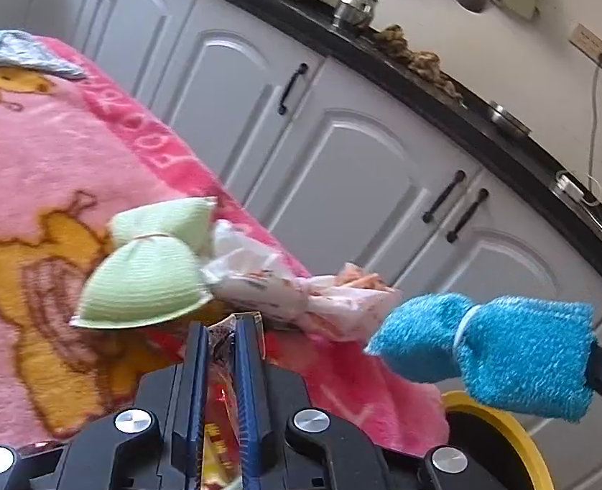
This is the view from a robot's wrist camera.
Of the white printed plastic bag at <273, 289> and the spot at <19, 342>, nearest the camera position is the spot at <19, 342>.
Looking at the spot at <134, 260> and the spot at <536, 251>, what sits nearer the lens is the spot at <134, 260>.
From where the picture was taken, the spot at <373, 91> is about 85.7 cm away.
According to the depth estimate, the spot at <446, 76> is 125.4 cm from the camera.
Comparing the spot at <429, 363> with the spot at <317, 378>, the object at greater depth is the spot at <317, 378>.
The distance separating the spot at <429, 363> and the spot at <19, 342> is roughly 24.4 cm.
